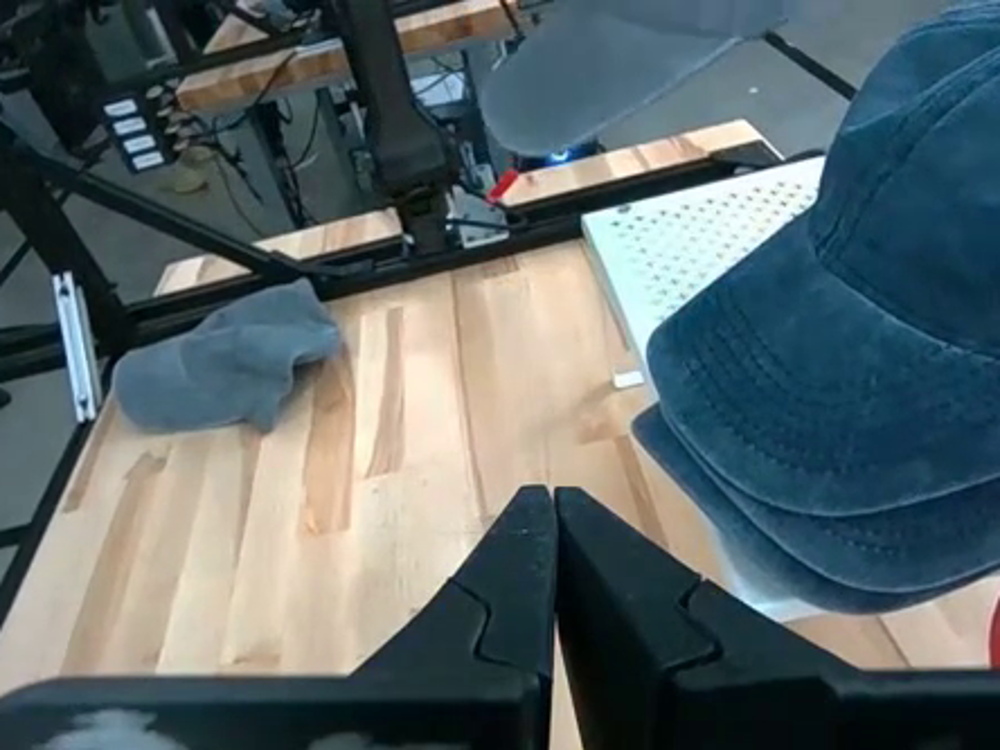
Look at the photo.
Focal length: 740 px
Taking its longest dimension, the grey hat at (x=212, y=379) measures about 21.1 cm.
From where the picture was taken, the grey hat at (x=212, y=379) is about 68.3 cm away.
